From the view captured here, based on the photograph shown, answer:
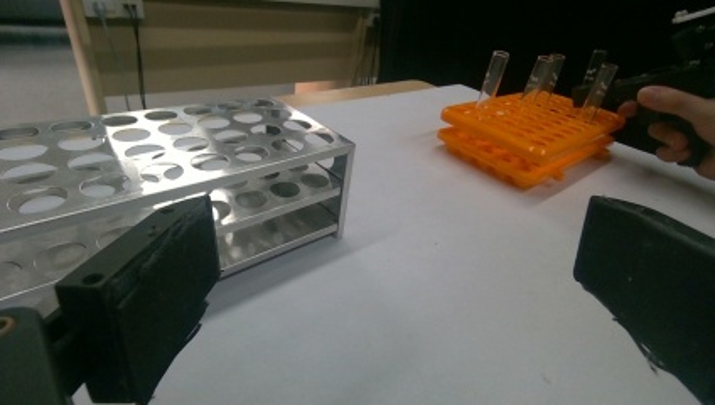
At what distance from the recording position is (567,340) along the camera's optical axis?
215 mm

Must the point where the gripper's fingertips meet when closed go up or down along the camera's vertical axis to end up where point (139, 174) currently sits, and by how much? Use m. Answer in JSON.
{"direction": "up", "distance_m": 0.020}

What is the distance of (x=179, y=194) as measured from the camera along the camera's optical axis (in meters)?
0.17

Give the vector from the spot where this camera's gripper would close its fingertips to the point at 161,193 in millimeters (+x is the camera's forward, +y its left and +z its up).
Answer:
(49, 97, 12)

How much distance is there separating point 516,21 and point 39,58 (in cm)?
320.6

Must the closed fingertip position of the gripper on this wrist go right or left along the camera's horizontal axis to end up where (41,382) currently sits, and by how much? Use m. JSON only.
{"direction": "left", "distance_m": 0.048}

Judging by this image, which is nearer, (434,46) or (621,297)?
(621,297)

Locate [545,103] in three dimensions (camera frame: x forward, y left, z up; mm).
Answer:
(472, -244, 128)

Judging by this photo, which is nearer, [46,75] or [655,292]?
[655,292]

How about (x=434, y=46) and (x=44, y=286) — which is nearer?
(x=44, y=286)

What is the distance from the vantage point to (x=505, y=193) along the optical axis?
0.36 metres

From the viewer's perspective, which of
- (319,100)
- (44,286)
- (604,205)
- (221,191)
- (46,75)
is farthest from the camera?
(46,75)

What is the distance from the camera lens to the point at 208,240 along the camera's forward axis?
8.6 cm

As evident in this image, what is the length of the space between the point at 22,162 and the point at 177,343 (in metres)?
0.15

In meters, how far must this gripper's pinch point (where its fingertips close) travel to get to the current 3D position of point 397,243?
0.16

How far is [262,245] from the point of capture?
0.22 metres

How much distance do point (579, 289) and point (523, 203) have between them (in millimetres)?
112

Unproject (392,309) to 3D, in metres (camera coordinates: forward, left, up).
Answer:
(0.217, -0.021, -0.064)

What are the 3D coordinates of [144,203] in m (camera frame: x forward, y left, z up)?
(0.159, 0.093, 0.000)

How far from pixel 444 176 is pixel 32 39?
3651 mm

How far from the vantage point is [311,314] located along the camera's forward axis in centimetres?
20.6

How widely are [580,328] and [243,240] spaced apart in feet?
0.69

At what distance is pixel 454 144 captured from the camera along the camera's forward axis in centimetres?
40.4

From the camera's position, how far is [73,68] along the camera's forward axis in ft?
8.31

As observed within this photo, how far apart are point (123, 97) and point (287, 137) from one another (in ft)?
4.80

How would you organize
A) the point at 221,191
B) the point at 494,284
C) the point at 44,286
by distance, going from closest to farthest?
the point at 44,286
the point at 221,191
the point at 494,284

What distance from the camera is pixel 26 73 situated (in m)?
2.36
